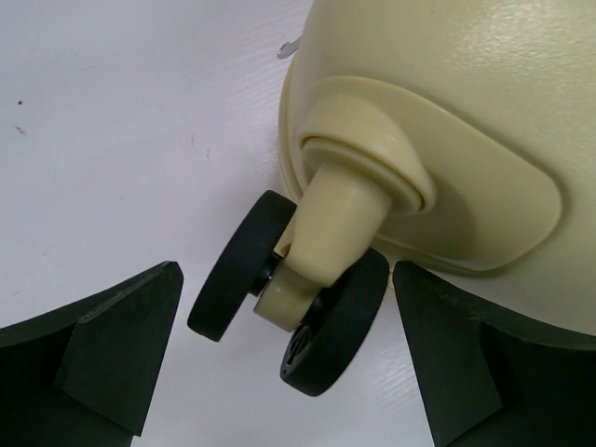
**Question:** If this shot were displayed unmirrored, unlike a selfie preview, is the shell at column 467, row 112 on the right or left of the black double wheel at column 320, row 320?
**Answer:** right

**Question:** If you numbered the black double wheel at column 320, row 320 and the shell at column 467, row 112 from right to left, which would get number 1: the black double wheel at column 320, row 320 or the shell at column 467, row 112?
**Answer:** the shell

